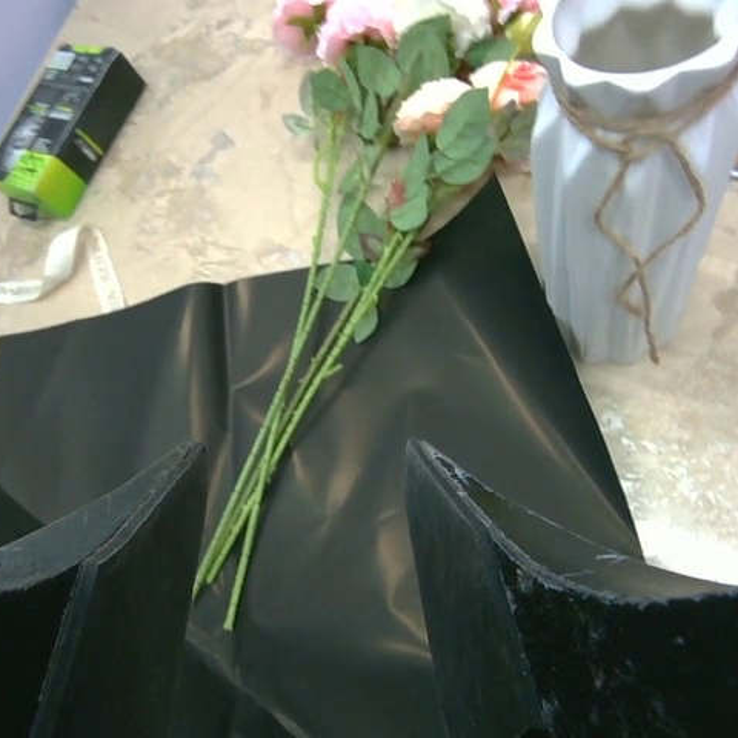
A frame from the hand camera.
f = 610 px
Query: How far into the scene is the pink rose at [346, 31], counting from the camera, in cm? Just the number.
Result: 50.4
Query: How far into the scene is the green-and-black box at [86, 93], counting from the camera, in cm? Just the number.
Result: 62.5
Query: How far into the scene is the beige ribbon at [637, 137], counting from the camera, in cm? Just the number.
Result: 20.9
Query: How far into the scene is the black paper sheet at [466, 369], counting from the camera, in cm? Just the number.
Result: 42.3
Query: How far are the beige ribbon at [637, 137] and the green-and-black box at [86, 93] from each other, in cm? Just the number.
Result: 58.2
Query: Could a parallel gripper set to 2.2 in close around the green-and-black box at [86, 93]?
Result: no
